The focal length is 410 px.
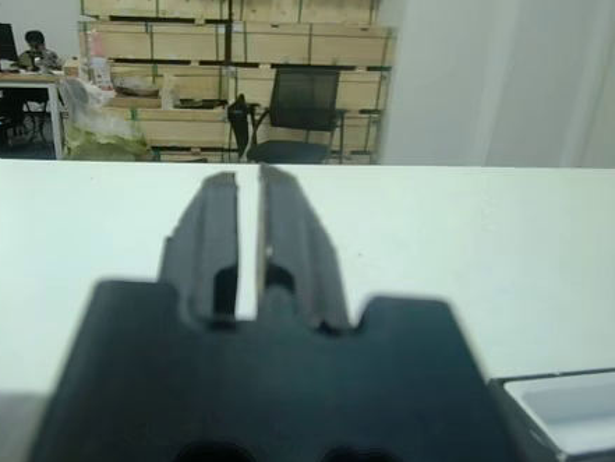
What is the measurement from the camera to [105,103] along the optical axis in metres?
2.230

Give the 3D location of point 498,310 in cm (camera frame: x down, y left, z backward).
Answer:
(5.7, -13.7, -32.6)

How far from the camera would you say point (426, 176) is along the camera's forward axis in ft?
2.244

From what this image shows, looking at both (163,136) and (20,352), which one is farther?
(163,136)

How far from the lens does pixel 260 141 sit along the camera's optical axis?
240.1 cm

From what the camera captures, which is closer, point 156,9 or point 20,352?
point 20,352

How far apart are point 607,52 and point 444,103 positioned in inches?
34.67

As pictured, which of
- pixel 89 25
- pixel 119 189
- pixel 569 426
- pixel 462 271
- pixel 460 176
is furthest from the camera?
pixel 89 25

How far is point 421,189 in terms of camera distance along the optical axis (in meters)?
0.616

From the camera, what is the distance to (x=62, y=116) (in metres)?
2.420

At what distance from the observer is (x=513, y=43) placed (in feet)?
7.831

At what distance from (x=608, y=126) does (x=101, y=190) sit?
269.6 centimetres

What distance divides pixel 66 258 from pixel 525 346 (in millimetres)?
352

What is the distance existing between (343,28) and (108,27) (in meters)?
1.451

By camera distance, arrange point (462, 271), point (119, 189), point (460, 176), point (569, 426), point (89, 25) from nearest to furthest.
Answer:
1. point (569, 426)
2. point (462, 271)
3. point (119, 189)
4. point (460, 176)
5. point (89, 25)

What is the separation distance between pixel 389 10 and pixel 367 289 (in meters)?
2.561

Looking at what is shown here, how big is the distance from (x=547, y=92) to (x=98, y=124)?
2500 mm

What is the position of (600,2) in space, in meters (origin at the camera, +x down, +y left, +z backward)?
(-1.215, -1.541, -2.342)

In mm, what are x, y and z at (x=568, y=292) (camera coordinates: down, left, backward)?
(48, -204, -362)

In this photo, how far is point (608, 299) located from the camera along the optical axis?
0.354 m

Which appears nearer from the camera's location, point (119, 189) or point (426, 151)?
point (119, 189)

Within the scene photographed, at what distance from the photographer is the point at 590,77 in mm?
2475

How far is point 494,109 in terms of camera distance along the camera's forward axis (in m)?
2.505
